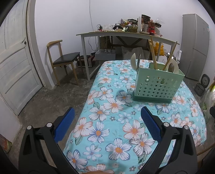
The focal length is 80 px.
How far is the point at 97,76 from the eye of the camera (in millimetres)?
454

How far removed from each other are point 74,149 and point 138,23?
154.3 centimetres

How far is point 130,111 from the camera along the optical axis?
26.6cm

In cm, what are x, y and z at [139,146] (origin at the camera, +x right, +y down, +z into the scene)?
(8.5, 16.9, 16.6)

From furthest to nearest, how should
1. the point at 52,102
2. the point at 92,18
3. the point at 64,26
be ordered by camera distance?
the point at 92,18 → the point at 64,26 → the point at 52,102

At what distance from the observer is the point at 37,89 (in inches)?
42.14

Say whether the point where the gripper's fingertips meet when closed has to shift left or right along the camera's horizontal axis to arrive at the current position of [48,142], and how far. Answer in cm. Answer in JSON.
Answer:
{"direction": "left", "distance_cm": 4.7}

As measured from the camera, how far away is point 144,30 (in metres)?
0.958

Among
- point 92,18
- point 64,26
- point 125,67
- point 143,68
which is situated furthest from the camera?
point 92,18

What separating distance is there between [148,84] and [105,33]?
0.788 m

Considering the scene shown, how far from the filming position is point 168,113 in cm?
23.8

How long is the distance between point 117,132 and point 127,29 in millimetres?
1316

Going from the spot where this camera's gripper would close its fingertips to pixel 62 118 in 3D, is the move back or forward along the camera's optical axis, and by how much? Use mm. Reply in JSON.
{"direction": "back", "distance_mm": 52}

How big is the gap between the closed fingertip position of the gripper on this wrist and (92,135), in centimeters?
13.8

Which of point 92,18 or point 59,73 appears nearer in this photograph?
point 59,73

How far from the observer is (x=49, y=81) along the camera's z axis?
110.6 cm

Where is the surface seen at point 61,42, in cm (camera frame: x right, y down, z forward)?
(-80.9, -73.7, 113.5)

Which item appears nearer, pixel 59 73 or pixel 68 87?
pixel 68 87

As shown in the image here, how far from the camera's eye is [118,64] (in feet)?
1.813

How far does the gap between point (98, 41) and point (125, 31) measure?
558 millimetres

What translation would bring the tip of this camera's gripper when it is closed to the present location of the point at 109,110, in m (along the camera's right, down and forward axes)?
(0.005, 0.051, 0.143)

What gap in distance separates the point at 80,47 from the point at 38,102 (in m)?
1.452

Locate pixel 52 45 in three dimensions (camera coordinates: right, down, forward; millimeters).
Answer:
(-873, -627, 957)

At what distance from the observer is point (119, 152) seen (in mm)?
159

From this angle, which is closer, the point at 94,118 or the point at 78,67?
the point at 94,118

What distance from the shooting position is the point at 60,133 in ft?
0.214

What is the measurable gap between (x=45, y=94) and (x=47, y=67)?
432mm
